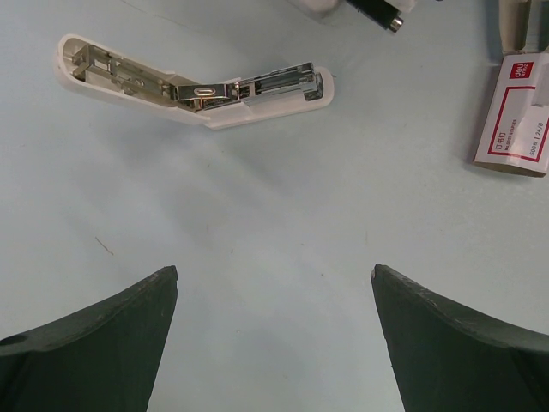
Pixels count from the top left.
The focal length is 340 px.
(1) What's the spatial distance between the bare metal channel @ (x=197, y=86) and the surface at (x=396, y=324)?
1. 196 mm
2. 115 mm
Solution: 1
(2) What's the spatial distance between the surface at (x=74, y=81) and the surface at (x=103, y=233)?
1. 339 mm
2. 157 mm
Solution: 2
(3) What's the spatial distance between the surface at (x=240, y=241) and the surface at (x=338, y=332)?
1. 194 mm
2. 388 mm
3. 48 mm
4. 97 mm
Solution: 4
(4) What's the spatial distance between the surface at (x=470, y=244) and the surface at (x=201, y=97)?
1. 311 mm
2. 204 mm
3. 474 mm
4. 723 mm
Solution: 2
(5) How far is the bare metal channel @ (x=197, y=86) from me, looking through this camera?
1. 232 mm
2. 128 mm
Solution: 1
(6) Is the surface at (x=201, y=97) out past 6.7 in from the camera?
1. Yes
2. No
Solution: 1
